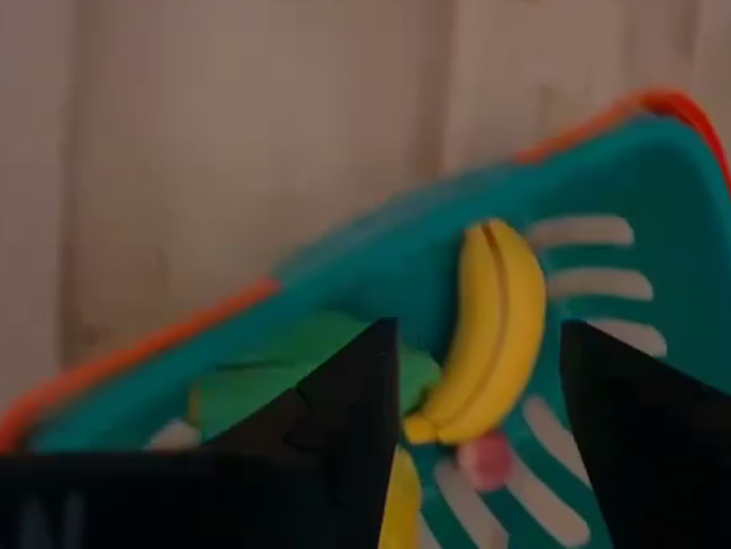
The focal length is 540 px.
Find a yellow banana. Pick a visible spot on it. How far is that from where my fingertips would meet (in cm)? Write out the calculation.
Where the fingertips would meet: pixel (481, 349), depth ≈ 11.0 cm
Yellow banana: pixel (496, 325), depth ≈ 21.4 cm
Ahead = object depth − fingertip depth = 21.4 − 11.0 = 10.4 cm
Right of the fingertips ≈ 1.6 cm
Down from the fingertips ≈ 0.9 cm
Straight-line distance = √(ahead² + right² + down²) = √(10.4² + 1.6² + 0.9²) = 10.6 cm
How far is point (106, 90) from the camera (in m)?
0.185
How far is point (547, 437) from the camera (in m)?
0.248
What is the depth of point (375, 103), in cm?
22.2
